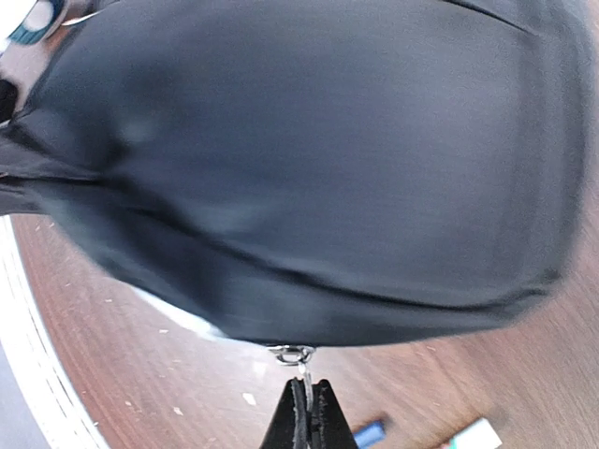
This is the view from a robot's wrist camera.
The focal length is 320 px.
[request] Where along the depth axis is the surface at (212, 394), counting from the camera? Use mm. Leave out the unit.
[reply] 188
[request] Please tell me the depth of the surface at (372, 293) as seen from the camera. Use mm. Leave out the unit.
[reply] 146
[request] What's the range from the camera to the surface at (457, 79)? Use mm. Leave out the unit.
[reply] 153
